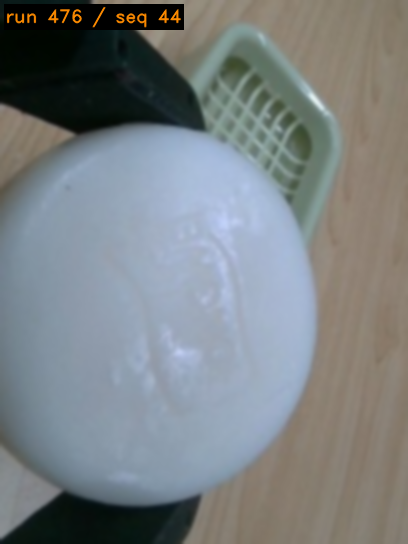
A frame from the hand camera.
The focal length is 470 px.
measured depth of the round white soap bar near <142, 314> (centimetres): 7
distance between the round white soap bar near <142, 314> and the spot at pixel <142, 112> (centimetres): 3
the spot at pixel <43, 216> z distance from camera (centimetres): 7
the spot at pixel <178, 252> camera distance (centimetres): 8
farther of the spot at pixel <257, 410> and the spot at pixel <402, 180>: spot at pixel <402, 180>
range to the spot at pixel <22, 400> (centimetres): 7
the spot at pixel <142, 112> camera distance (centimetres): 8
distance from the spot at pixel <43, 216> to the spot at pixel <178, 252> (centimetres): 2
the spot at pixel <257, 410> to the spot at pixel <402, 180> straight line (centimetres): 29
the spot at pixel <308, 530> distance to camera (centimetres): 23
